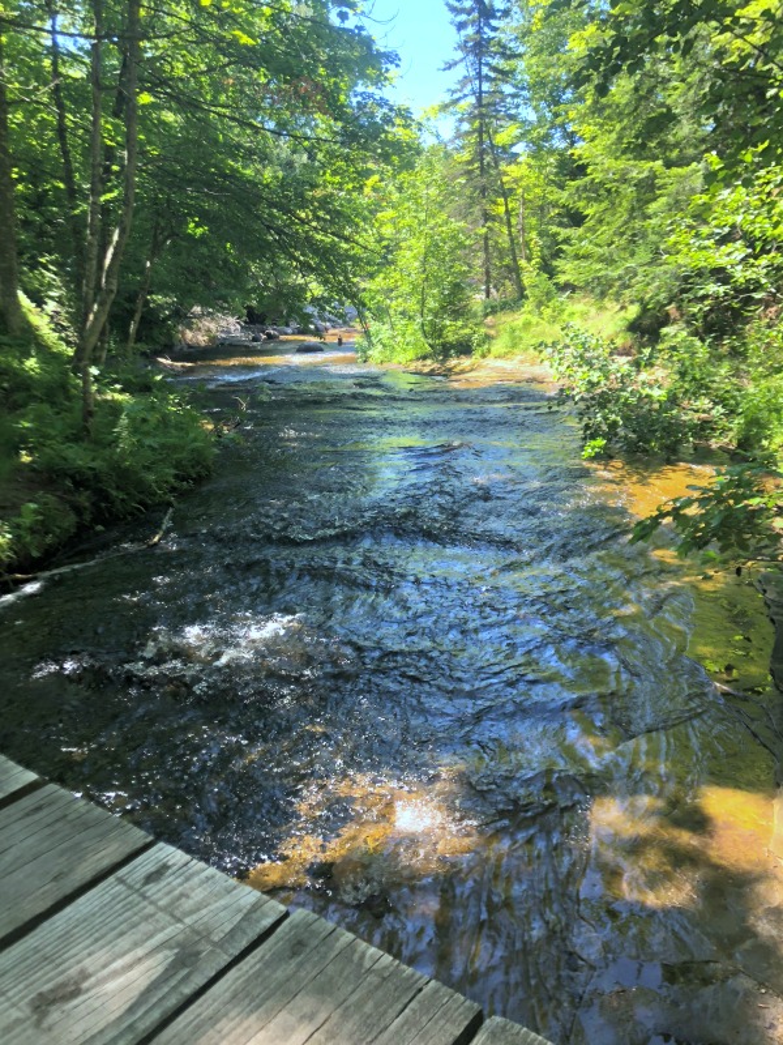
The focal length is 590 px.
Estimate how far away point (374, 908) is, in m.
2.914
